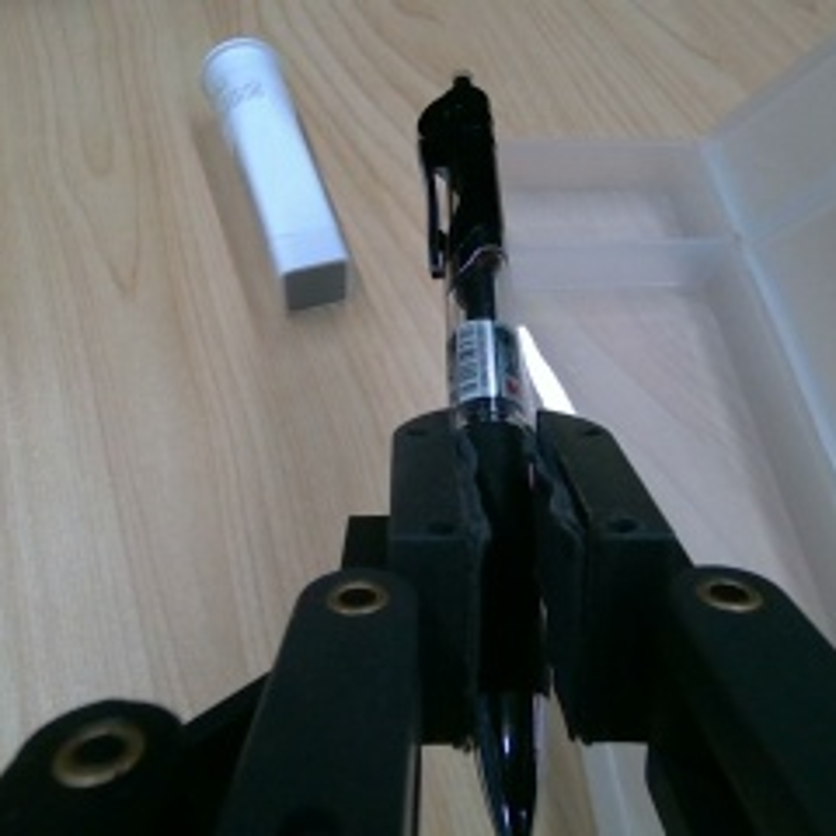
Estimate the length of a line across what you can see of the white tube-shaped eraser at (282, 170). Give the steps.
True span ~ 2.1 cm
Endpoints: (244, 185), (312, 159)
Span in the image = sqrt((312 - 244)**2 + (185 - 159)**2) = 73 px
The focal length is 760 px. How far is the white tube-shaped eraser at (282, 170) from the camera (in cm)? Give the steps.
Distance = focal length * true span / span in the image = 760 * 2.1 / 73 = 21.9 cm
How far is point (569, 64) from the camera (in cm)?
28.2
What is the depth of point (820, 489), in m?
0.202
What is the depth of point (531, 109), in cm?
26.7
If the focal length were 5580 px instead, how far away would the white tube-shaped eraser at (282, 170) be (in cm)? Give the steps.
Distance = focal length * true span / span in the image = 5580 * 2.1 / 73 = 160.5 cm
